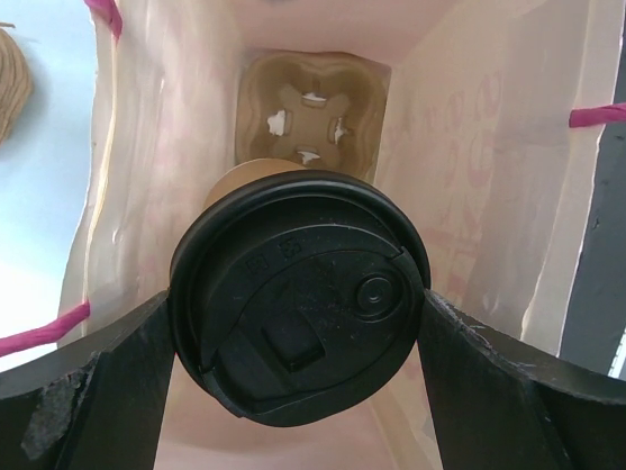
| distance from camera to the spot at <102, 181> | 12.6 centimetres |
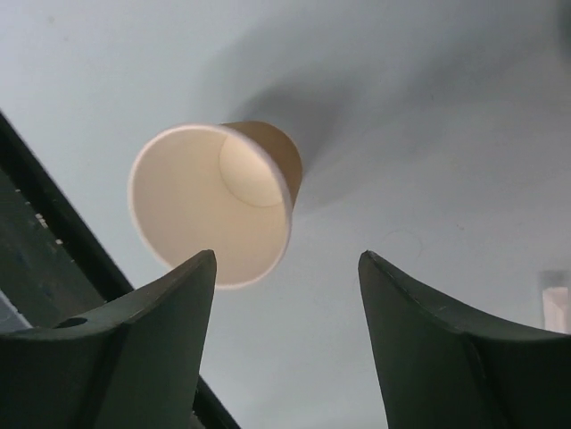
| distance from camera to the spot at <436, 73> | 20.3 centimetres |
